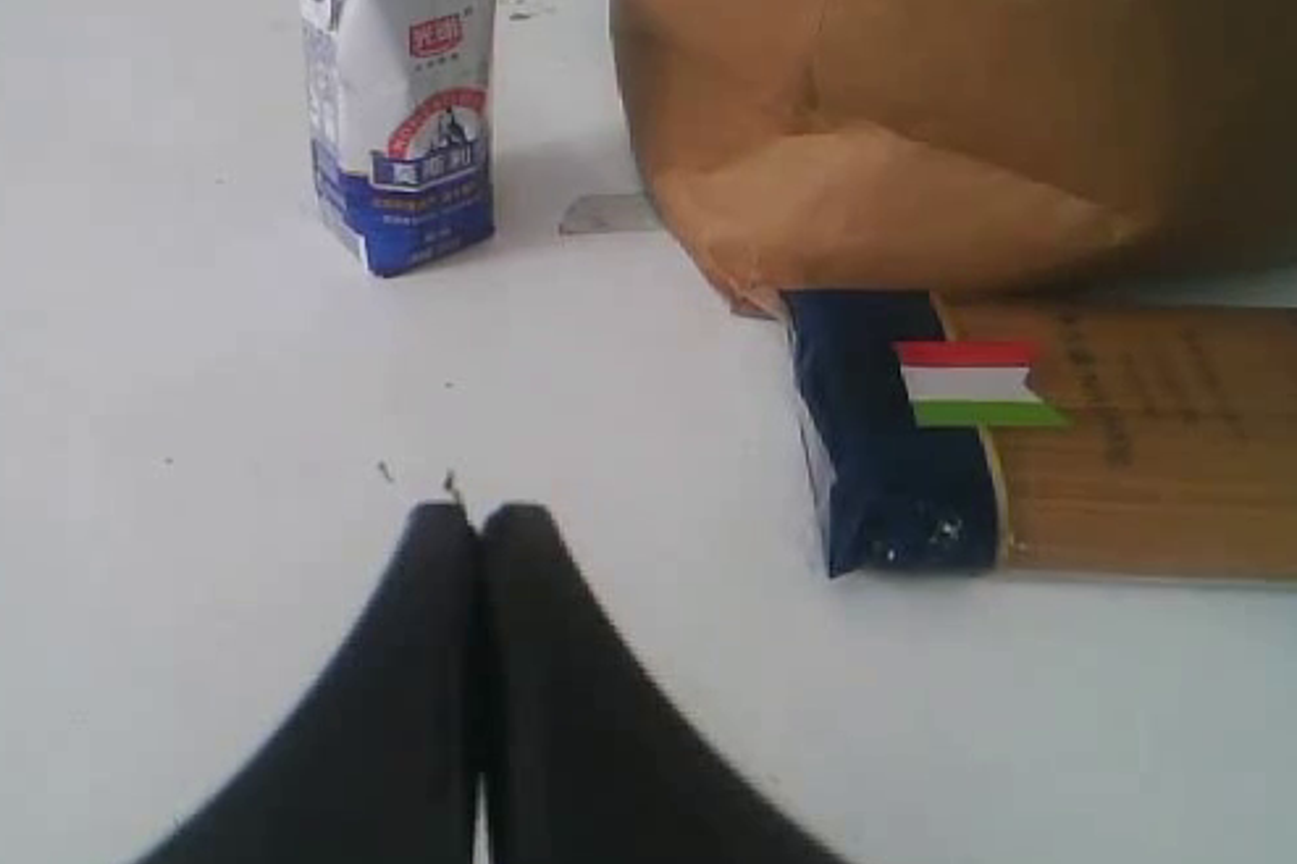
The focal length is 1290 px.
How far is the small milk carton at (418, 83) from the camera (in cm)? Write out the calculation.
Real size ≈ 5.3 cm
Endpoints: (308, 92), (489, 78)
Apparent size = √((489 − 308)² + (92 − 78)²) = 182 px
Distance from the camera = focal length × real size ÷ apparent size = 1290 × 5.3 ÷ 182 = 37.6 cm
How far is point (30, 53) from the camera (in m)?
0.502
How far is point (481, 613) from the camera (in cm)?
9.4
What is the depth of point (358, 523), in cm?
31.6
